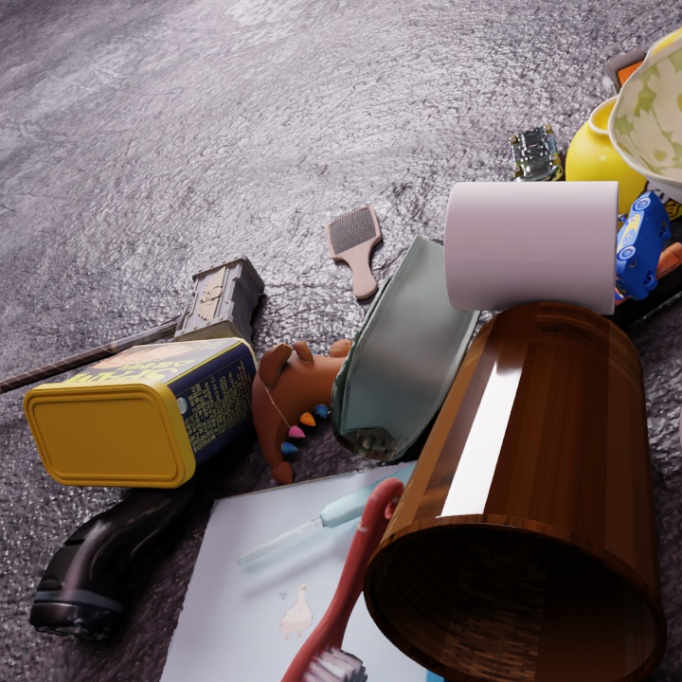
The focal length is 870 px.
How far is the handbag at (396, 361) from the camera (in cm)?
56.5
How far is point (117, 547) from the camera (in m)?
0.550
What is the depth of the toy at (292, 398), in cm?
61.3
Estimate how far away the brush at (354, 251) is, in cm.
76.2
